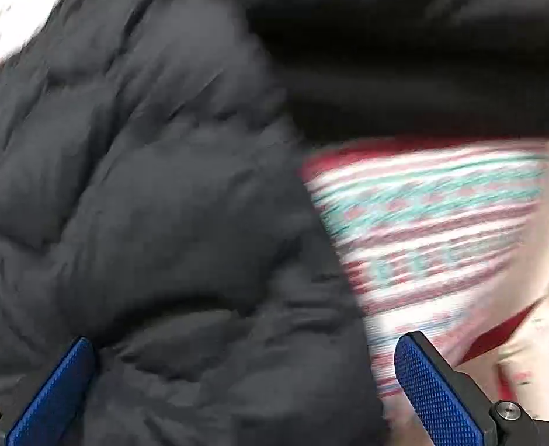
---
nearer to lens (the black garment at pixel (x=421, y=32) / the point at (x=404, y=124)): black garment at pixel (x=421, y=32)
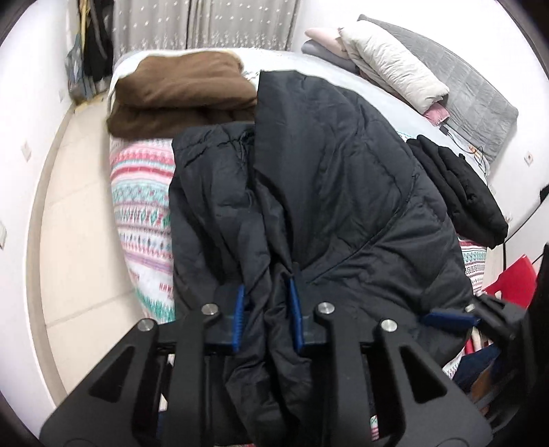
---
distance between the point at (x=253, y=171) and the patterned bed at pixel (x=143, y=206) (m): 0.173
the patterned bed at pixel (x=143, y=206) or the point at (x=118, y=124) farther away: point at (x=118, y=124)
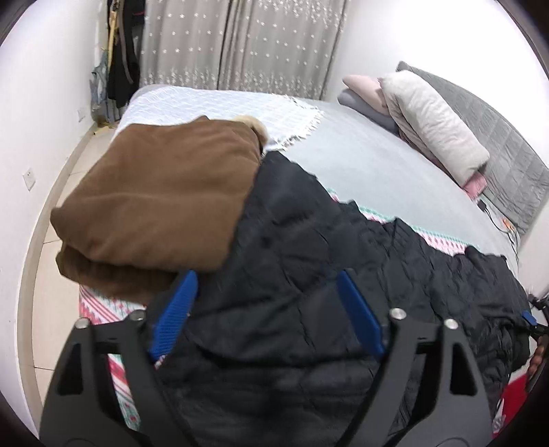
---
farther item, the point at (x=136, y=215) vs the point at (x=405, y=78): point at (x=405, y=78)
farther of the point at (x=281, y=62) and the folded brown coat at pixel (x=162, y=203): point at (x=281, y=62)
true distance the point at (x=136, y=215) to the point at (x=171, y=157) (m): 0.129
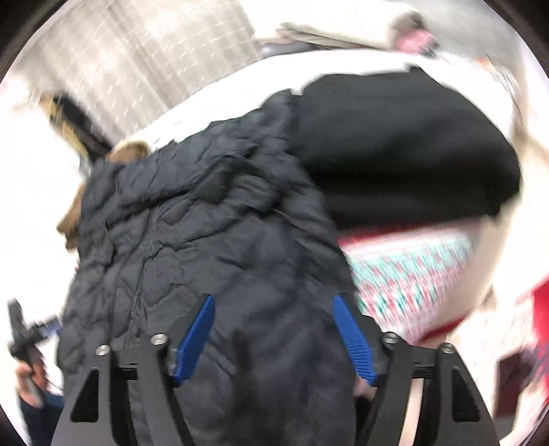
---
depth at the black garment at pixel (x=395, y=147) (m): 0.161
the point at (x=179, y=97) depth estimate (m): 2.288
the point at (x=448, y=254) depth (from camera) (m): 0.160
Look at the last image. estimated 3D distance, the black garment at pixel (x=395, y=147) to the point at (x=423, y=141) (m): 0.029
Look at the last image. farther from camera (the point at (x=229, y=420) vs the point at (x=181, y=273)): point at (x=181, y=273)
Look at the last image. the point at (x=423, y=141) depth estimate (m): 0.148
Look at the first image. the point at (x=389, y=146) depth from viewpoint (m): 0.206
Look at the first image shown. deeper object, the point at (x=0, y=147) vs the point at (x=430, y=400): point at (x=0, y=147)
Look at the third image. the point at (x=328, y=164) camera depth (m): 0.683
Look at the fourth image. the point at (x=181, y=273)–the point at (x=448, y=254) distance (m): 0.283
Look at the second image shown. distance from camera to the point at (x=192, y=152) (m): 0.150
